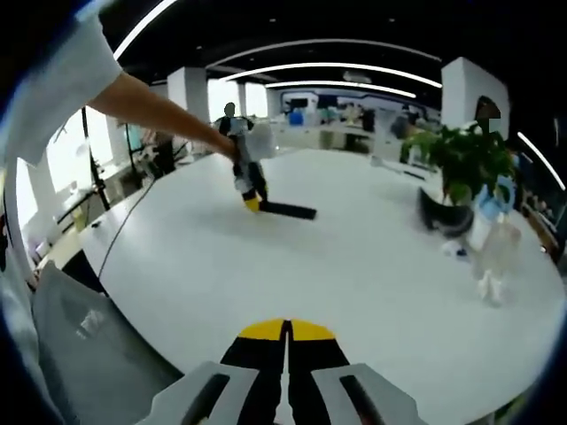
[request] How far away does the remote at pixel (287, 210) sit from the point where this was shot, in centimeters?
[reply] 44.0 cm
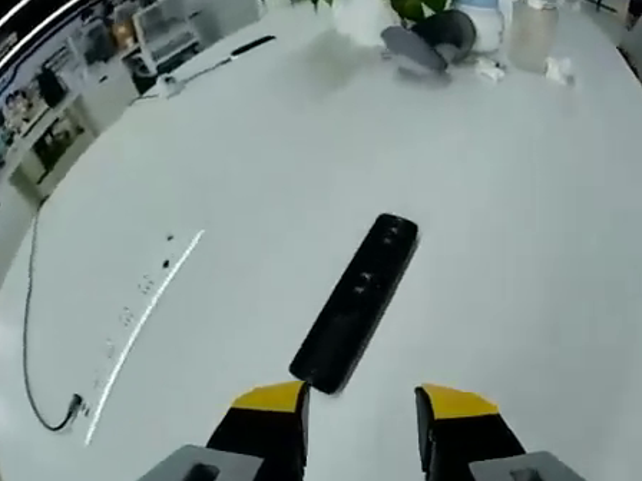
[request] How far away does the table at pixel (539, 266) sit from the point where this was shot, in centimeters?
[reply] 20.3 cm
